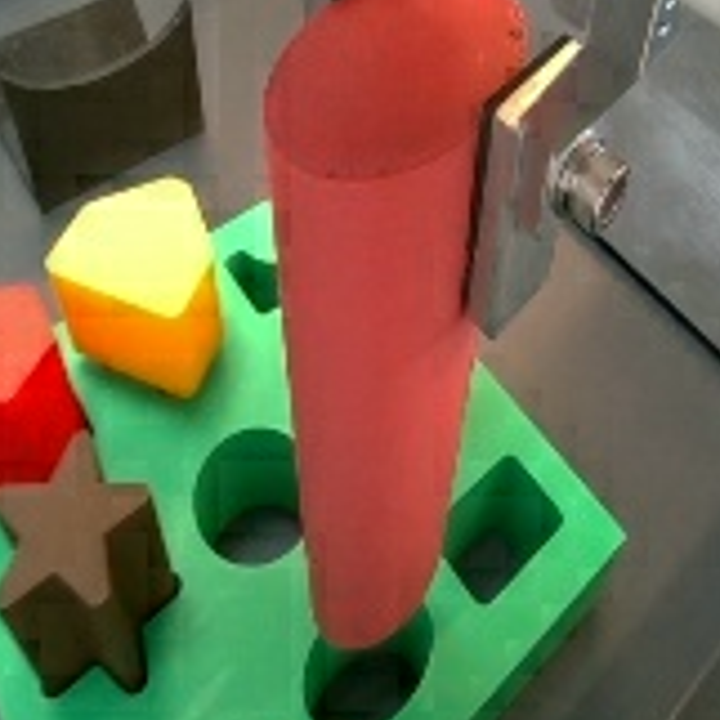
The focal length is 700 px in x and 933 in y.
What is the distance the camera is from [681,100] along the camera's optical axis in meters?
0.441

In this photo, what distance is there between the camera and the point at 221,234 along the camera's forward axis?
0.383 m

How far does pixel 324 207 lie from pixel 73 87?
367 mm

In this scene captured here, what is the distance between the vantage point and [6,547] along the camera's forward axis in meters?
0.287

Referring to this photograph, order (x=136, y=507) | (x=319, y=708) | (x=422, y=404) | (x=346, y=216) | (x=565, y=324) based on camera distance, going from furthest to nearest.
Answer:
1. (x=565, y=324)
2. (x=319, y=708)
3. (x=136, y=507)
4. (x=422, y=404)
5. (x=346, y=216)

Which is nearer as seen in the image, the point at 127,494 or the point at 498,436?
the point at 127,494

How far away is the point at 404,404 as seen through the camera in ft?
0.504

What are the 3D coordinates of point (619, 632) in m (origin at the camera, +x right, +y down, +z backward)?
(0.124, 0.098, -0.328)

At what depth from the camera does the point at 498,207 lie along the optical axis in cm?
12.3

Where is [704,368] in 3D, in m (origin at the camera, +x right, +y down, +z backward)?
(0.207, 0.004, -0.412)

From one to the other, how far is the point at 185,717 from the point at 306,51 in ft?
0.646

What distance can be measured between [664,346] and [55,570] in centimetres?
34.7

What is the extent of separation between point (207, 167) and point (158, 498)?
238mm

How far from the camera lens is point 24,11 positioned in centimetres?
57.8

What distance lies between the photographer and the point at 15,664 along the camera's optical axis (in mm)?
265

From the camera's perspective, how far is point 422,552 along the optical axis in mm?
196

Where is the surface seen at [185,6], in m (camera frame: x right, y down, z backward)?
(-0.113, -0.172, -0.455)

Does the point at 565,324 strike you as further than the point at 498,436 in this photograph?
Yes

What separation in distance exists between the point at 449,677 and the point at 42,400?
0.582 feet

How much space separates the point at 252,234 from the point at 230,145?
13.9cm

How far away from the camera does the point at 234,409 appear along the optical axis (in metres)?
0.325

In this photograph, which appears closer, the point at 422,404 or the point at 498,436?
the point at 422,404

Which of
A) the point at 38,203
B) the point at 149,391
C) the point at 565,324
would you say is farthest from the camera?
the point at 38,203
